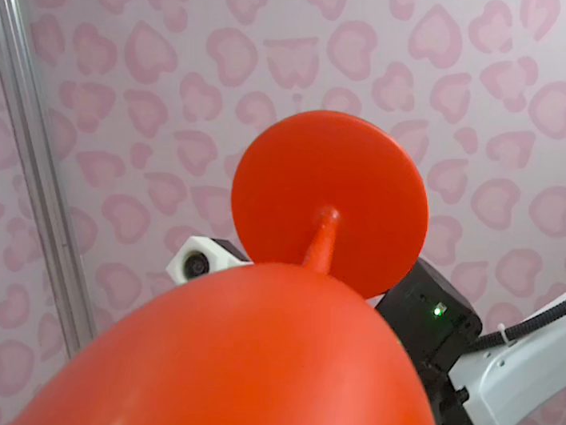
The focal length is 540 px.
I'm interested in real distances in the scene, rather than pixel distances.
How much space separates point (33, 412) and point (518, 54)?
73.2 cm

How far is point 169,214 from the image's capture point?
35.28 inches

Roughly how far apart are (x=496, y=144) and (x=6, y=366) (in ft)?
2.40

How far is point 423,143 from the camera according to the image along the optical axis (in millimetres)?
752

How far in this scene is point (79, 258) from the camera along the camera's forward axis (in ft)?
3.14

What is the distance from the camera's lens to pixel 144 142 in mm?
882

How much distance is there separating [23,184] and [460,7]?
2.162ft

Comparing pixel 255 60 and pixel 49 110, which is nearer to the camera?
pixel 255 60

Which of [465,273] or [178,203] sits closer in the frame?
[465,273]

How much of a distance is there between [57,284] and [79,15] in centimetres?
36.6

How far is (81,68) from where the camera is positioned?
2.901ft

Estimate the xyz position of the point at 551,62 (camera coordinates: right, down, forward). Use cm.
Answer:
(35.9, -19.3, 67.0)

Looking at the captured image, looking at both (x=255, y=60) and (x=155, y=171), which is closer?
(x=255, y=60)

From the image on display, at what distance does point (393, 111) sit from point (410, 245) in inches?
24.37

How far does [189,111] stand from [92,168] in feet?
0.56

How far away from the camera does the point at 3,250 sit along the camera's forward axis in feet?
2.86

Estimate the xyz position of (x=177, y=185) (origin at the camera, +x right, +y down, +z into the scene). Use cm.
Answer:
(-14.1, -3.5, 88.2)

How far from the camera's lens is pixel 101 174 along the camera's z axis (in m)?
0.91

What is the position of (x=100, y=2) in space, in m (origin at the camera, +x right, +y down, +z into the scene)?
(-0.227, -0.264, 0.855)

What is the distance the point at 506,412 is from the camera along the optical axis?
38.3cm

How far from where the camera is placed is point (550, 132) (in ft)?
2.25
